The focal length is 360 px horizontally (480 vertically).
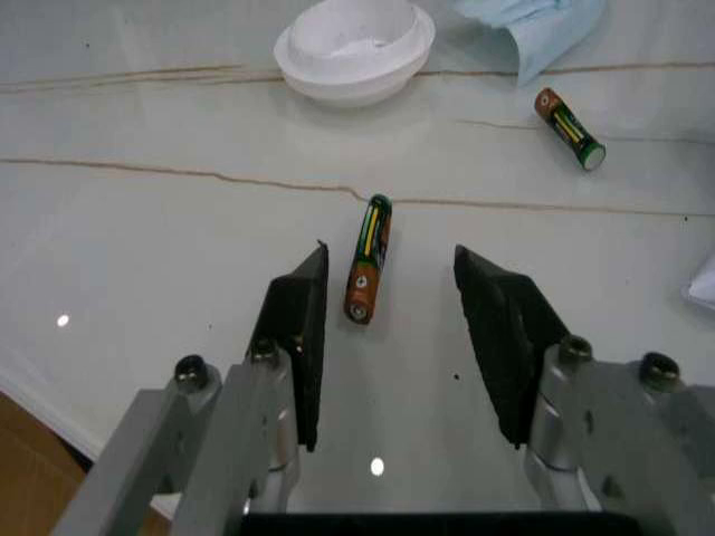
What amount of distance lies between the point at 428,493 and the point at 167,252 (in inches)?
4.89

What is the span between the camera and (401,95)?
0.203m

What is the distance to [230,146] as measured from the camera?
0.191 meters

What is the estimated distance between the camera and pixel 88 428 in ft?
0.368

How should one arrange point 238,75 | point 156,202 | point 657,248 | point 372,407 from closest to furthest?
1. point 372,407
2. point 657,248
3. point 156,202
4. point 238,75

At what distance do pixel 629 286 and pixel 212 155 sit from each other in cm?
18.6

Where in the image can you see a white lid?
(353, 45)

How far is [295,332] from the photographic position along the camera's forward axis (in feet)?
0.287

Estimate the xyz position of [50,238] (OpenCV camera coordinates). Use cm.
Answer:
(-13.9, -1.2, 16.5)

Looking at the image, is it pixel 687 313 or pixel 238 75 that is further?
pixel 238 75

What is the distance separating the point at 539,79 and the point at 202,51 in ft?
0.746

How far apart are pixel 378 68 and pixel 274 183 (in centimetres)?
7.0

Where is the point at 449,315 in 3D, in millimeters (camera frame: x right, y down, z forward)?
(32, 10, 121)

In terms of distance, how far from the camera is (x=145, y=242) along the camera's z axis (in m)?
0.157

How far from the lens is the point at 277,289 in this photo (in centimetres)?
10.1

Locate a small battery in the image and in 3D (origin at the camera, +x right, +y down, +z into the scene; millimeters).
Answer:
(368, 259), at (5, -4, 125)

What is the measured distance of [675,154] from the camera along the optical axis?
0.153m

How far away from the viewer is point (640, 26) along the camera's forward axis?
221mm

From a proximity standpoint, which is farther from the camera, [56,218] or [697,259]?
[56,218]
